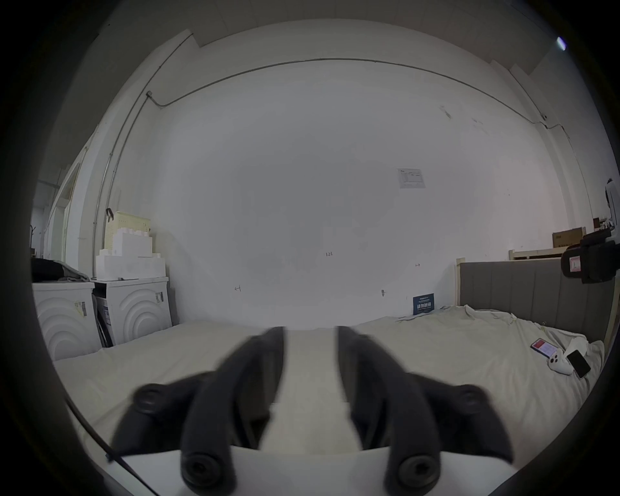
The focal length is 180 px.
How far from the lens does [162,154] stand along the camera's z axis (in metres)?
1.37

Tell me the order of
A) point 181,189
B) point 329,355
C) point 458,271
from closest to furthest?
point 329,355 < point 458,271 < point 181,189

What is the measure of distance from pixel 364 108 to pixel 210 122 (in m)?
1.45

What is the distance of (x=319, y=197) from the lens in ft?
3.93

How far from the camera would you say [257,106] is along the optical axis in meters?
1.31

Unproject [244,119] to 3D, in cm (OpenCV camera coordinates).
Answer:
(-58.6, -115.1, 130.6)

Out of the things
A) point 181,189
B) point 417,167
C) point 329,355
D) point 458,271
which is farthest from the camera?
point 181,189

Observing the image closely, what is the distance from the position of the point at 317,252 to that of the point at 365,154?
31.77 inches

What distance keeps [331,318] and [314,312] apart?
0.12 meters

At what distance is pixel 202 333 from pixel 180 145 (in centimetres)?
174.4

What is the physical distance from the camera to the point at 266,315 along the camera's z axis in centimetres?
115.3

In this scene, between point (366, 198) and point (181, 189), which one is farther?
point (181, 189)

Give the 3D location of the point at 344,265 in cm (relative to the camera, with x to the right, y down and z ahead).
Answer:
(21.7, 11.0, 114.8)

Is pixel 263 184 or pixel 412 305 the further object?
pixel 263 184

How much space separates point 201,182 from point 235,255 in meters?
0.71

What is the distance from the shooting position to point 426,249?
3.653ft

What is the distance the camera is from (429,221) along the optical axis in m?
1.13

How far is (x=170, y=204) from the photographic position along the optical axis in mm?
1301

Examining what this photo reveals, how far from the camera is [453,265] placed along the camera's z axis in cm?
108.3

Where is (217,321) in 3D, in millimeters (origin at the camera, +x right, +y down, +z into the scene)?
(-689, 537, 1177)

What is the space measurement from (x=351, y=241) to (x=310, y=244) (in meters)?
0.26

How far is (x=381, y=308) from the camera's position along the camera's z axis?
1102mm

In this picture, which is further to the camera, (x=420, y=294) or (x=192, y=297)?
(x=192, y=297)
